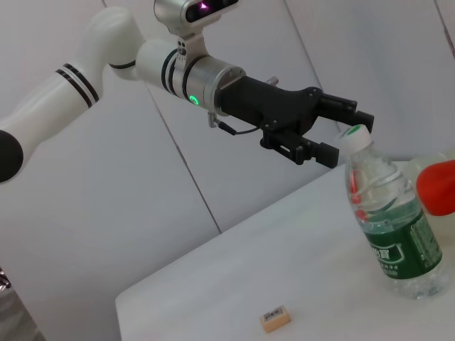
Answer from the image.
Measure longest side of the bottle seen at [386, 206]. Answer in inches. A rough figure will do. 7 in end to end.
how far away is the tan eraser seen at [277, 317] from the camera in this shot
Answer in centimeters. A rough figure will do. Looks like 49 cm.
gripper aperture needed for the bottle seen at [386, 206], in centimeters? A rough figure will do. Close to 6 cm.
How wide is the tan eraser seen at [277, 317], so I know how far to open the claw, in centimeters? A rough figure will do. Around 2 cm across.
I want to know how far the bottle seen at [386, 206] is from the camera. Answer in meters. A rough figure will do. Close to 0.42 m.
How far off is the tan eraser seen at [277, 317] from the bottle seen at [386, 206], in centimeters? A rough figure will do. Roughly 18 cm in a straight line.
